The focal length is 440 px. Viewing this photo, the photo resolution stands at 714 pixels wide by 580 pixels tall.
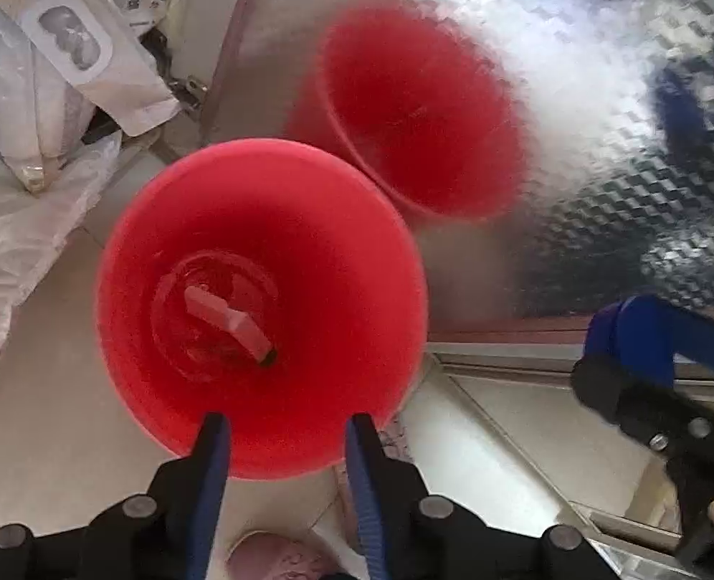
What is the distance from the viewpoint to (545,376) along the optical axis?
0.357 metres

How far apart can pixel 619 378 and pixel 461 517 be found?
0.066 m

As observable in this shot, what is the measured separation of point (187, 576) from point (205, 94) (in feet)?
0.995

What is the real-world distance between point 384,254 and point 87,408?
367mm

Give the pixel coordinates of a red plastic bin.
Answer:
(277,399)

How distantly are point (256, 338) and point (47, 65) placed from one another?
12.52 inches

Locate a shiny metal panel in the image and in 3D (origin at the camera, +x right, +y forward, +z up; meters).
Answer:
(599,40), at (0.095, 0.126, 0.092)

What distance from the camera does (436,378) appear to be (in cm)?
58.9

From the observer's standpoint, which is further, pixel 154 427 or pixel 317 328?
pixel 317 328

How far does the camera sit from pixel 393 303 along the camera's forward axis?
32.1 centimetres

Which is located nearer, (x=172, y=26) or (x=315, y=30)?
(x=315, y=30)

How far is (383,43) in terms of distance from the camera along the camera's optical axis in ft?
0.626

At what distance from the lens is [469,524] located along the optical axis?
0.071 m

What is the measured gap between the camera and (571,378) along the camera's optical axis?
12.1cm

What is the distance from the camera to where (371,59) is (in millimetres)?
204

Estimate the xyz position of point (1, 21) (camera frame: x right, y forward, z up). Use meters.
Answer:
(-0.209, 0.163, 0.174)

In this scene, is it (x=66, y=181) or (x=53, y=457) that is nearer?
(x=66, y=181)

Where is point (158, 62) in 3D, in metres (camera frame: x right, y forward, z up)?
(-0.143, 0.274, 0.177)

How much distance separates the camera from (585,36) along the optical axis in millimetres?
128
